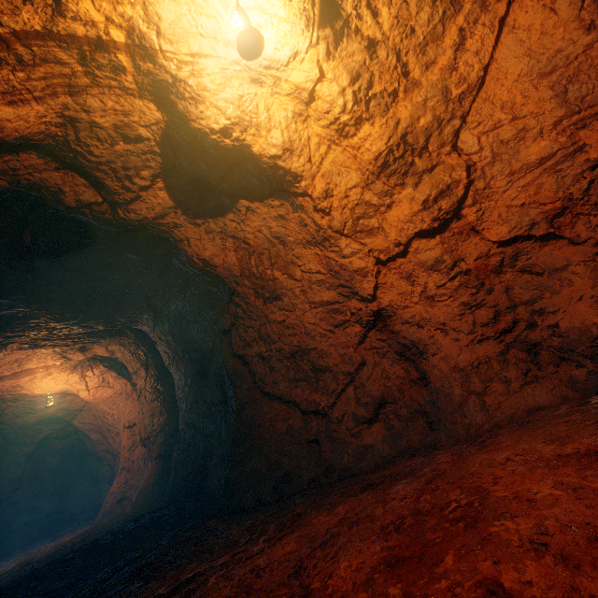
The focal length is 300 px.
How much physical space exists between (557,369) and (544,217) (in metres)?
1.56

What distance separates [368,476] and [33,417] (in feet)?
43.7

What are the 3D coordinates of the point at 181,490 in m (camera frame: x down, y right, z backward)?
(3.96, -2.43, -6.19)

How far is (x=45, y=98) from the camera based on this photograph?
307 centimetres

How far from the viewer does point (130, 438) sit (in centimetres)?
969

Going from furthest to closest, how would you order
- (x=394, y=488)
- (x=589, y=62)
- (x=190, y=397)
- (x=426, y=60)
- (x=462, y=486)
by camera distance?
1. (x=190, y=397)
2. (x=426, y=60)
3. (x=589, y=62)
4. (x=394, y=488)
5. (x=462, y=486)

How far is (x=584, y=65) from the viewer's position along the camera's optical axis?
2689 millimetres

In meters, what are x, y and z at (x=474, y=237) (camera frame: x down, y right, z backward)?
(-0.71, 2.02, -3.45)

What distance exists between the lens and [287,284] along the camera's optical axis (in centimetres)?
502

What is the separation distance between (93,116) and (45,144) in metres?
0.75

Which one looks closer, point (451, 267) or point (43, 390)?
point (451, 267)

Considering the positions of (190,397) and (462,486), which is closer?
(462,486)

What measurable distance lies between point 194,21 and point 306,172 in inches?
69.9

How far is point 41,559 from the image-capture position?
5668 millimetres

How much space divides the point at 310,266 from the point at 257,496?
10.9 ft

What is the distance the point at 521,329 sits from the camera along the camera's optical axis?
331 cm

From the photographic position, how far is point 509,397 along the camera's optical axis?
9.94ft

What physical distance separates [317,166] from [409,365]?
2.93 meters

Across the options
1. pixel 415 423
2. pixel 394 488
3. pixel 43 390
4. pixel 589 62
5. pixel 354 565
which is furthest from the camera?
pixel 43 390

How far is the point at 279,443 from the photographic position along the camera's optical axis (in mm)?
4434

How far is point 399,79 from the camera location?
3.32 metres

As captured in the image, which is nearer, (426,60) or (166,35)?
(166,35)

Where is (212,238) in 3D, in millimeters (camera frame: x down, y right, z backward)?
(-1053, -1511, -5227)
